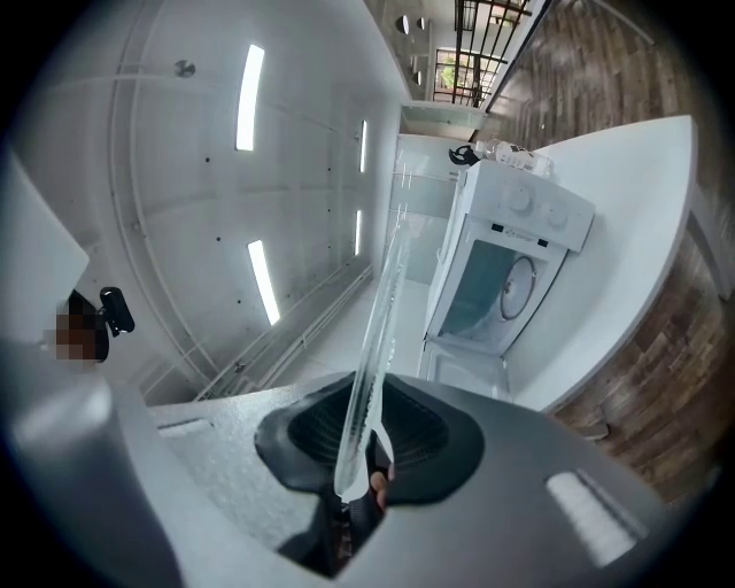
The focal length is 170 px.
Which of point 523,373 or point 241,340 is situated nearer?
point 523,373

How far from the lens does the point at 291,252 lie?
3.35 meters

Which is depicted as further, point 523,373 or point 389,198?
point 389,198

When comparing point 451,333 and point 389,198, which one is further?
point 389,198

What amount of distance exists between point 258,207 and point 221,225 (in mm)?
716

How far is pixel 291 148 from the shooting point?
243.9 centimetres

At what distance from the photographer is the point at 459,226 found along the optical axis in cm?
28.8

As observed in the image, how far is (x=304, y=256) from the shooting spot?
12.509 feet

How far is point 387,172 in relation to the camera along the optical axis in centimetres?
424.1

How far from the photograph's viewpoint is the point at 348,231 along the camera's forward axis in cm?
529.5

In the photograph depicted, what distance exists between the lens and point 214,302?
1.97 meters

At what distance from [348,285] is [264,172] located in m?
3.40

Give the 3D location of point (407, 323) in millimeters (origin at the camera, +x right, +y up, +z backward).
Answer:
(843, -806, -4112)

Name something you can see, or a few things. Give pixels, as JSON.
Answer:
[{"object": "plate", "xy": [373, 343]}]

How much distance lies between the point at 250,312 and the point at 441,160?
17.874ft

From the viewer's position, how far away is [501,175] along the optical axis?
186 millimetres

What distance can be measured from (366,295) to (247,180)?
3.90 metres

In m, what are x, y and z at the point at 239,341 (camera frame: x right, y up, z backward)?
(-2.324, -0.900, -2.519)
